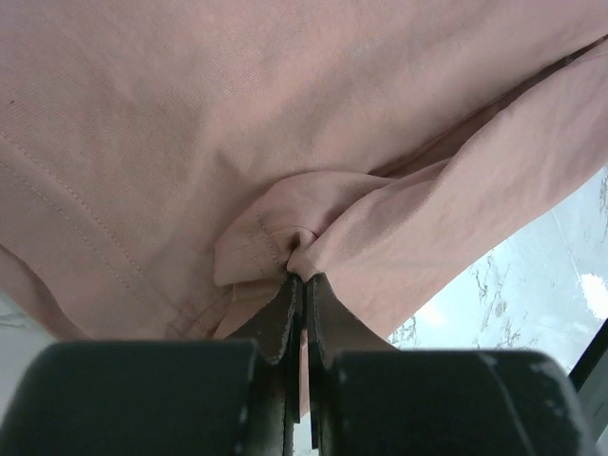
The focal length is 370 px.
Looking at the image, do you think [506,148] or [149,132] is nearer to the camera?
[149,132]

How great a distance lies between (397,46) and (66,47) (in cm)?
12.5

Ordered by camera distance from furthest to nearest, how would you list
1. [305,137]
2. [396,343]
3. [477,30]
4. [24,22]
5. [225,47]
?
[396,343], [477,30], [305,137], [225,47], [24,22]

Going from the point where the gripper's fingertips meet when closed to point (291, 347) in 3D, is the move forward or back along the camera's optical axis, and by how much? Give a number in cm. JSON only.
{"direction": "back", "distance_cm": 7.6}

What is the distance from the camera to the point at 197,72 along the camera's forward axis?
0.13 meters

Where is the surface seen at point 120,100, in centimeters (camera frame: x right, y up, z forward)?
(-6.2, 4.2, 12.0)

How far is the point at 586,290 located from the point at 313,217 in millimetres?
325

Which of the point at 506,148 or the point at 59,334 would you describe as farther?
the point at 506,148

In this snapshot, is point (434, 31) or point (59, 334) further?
point (434, 31)

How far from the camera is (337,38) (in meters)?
0.15

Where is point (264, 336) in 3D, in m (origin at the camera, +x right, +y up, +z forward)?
(-0.010, -0.023, 0.080)

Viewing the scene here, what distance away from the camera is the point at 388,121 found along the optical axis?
0.548 ft

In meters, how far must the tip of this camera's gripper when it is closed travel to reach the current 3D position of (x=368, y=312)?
0.06

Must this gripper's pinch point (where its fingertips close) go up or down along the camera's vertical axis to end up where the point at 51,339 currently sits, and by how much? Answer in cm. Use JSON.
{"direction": "down", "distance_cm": 2.1}

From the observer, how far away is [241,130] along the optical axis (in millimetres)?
140

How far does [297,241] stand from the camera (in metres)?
0.14

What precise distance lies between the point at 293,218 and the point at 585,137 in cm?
18.5

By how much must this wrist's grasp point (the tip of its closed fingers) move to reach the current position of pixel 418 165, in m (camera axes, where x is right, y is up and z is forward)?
(0.055, 0.050, 0.033)

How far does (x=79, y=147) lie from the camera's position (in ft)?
0.39

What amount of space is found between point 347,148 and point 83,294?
0.12 metres

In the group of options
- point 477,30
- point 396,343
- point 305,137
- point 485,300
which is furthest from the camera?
point 485,300

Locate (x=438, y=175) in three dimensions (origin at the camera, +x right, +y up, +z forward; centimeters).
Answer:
(5.5, 2.3, 15.8)

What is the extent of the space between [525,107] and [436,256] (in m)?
0.09

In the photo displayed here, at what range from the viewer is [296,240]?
139 mm

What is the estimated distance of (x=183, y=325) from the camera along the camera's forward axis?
152mm

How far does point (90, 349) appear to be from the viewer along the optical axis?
0.03 meters

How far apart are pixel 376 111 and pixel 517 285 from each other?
19.3 cm
